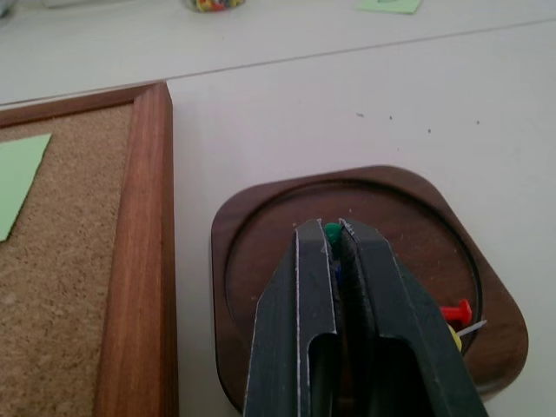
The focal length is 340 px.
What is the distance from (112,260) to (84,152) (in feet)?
0.251

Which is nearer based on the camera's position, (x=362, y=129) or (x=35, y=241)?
(x=35, y=241)

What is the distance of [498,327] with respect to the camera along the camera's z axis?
0.335ft

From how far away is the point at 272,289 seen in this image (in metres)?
0.071

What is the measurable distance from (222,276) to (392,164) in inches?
3.87

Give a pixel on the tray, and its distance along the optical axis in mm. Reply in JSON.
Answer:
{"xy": [253, 209], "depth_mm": 138}

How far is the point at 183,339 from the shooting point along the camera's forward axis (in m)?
0.113

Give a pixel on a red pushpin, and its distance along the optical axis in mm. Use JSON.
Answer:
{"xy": [456, 311], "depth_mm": 105}

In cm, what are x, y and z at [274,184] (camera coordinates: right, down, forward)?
(0.0, -1.0, 14.7)

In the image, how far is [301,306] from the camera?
6.2 cm

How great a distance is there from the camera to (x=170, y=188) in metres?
0.155

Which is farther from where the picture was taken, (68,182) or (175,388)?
(68,182)

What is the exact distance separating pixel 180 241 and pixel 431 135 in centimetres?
13.5

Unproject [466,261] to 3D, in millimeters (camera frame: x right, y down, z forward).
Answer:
(68, 18, 119)

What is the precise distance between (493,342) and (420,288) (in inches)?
2.07

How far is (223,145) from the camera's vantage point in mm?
179

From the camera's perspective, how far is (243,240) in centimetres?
12.9

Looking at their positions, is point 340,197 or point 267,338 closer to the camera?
point 267,338

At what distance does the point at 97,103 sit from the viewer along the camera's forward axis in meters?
0.203
